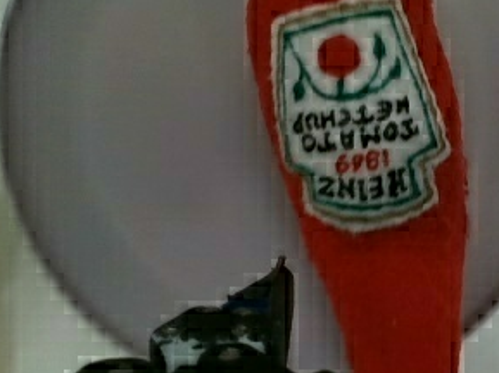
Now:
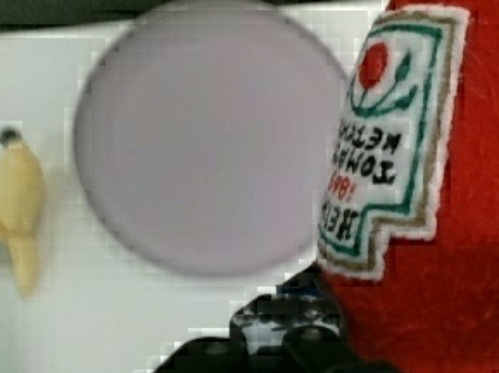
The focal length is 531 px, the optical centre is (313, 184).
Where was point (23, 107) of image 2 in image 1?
out of view
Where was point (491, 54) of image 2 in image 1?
moved
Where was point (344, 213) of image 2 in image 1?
moved
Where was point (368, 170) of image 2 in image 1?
moved
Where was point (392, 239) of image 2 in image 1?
moved
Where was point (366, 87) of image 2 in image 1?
moved
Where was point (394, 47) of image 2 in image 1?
moved
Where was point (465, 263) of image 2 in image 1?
moved
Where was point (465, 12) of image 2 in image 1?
moved
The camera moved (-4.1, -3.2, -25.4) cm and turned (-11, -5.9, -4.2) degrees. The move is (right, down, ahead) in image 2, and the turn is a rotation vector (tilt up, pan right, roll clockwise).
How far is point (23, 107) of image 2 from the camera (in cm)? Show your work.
In image 1: out of view, so can't triangulate
Depth by eye ≈ 45.3 cm
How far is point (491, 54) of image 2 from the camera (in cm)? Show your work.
In image 1: it moved, so can't triangulate
Depth by eye ≈ 11.4 cm
